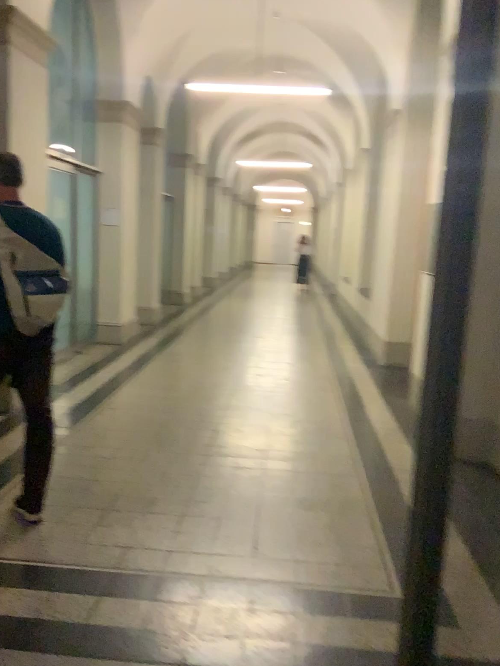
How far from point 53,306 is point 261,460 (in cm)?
175

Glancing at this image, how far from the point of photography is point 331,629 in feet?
8.47

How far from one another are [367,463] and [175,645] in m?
2.29

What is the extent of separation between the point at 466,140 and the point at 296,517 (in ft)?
8.12

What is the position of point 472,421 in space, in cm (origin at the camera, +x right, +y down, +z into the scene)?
(153, 61, 471)

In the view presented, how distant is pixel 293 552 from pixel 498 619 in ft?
3.06

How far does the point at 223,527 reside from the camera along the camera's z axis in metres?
3.40

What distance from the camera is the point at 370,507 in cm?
374

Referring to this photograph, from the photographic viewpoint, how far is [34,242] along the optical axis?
3344 mm

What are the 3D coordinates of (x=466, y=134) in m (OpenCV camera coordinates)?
(0.48, -0.44, 1.53)

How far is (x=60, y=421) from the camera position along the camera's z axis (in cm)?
491

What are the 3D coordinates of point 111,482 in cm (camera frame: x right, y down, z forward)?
(-81, 87, 392)

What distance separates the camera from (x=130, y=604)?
2661mm

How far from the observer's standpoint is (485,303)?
4.64 metres

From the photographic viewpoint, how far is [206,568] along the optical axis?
297cm

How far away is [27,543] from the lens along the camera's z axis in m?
3.10
